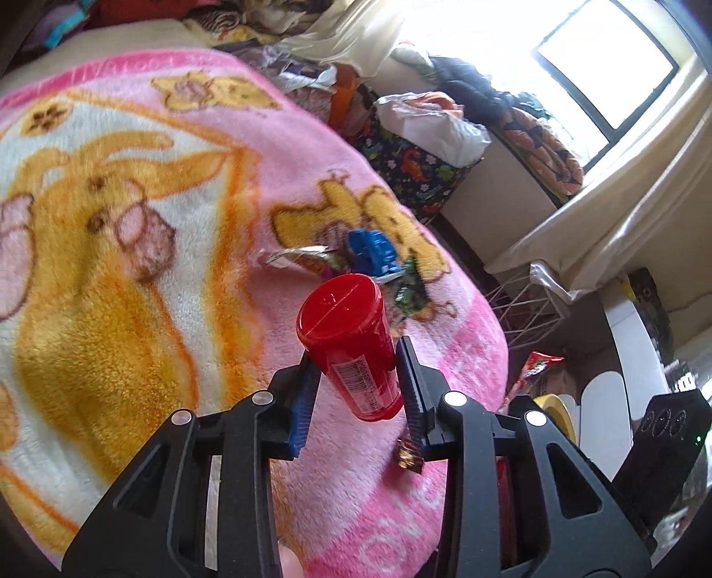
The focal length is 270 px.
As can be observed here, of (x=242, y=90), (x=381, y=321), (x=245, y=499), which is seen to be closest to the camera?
(x=245, y=499)

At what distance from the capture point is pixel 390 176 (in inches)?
42.37

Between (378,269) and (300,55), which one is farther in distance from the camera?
(300,55)

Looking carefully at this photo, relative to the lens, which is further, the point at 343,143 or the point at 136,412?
the point at 343,143

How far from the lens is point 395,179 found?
1.07m

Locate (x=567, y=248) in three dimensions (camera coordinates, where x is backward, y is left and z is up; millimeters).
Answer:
(-1005, -1002, 162)

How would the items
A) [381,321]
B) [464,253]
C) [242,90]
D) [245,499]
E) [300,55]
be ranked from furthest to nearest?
[464,253] > [300,55] > [242,90] > [381,321] > [245,499]

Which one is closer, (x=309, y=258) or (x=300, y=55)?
(x=309, y=258)

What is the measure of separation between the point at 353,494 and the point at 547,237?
1.30 metres

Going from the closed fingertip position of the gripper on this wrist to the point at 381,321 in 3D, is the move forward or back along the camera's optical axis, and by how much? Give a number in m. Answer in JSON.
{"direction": "back", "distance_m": 0.039}

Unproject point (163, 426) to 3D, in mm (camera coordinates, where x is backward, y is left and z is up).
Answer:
(-57, 56, -42)

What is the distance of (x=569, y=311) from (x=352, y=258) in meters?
1.21

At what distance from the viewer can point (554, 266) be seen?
42.39 inches

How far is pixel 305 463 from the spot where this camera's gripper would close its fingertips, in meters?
0.08

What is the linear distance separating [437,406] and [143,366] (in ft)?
0.47

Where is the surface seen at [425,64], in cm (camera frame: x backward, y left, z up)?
(-113.1, -39.0, 122.2)

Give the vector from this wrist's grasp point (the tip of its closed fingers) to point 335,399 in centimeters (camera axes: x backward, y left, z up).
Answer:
(-4.5, 1.4, -4.5)

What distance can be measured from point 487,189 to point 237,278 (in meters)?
1.40

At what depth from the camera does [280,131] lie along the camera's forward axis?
32.0cm

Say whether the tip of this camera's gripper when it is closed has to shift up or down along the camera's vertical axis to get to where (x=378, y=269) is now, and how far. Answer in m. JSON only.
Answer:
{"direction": "up", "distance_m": 0.046}

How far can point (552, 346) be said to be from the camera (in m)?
1.23

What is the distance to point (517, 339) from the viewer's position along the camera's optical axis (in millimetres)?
1216

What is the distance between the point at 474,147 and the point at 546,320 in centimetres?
85.1

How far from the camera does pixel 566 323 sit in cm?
116.0

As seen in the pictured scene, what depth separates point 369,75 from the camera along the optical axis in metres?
1.22

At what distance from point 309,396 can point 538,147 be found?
148.9 centimetres

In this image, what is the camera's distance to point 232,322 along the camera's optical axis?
160 millimetres
